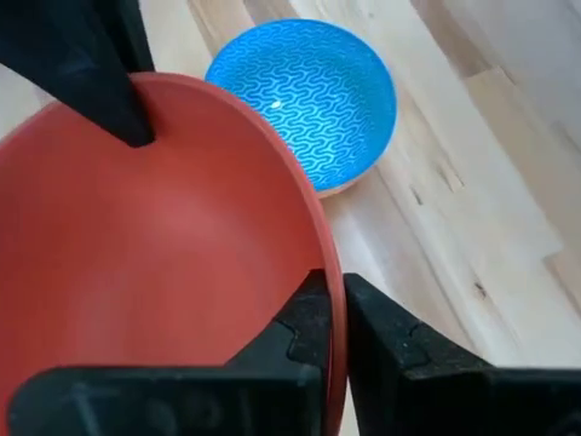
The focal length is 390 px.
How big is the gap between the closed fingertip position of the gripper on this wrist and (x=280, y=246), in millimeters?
29

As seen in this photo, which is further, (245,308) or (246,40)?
(246,40)

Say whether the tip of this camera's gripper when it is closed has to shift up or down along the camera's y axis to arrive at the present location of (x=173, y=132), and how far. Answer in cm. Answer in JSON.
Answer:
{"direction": "up", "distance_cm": 4.7}

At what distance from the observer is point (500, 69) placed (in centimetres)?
32.7

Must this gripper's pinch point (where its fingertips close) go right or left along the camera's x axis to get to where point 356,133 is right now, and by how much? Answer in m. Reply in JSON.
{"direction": "right", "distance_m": 0.032}

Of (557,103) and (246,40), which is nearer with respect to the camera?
(246,40)

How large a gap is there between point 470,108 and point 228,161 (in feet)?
0.86

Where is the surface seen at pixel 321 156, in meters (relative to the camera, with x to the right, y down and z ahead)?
(0.021, -0.041, 0.264)

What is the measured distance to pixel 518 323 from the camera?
0.27 meters

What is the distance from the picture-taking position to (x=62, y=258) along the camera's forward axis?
148 mm

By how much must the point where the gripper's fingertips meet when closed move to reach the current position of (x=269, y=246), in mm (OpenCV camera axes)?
(-21, -10, 24)

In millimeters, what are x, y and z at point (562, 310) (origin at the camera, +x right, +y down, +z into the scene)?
(194, 66, 270)

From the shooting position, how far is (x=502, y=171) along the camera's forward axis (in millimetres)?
300

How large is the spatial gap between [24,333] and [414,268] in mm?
230

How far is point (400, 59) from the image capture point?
0.33m

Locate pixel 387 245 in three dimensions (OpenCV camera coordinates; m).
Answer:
(0.071, 0.020, 0.282)

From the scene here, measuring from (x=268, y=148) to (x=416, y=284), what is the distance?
0.678 ft

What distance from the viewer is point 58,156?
138 millimetres

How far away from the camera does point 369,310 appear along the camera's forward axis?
0.254 ft

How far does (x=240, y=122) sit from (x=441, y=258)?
0.22 metres

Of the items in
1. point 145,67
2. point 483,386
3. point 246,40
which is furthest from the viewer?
point 246,40

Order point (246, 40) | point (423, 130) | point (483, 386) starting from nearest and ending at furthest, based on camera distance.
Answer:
point (483, 386) < point (246, 40) < point (423, 130)

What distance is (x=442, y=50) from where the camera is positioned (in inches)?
13.06

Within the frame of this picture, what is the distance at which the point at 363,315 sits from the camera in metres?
0.08

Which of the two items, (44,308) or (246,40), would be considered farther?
(246,40)

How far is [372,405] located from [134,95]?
107mm

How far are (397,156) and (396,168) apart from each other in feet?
0.03
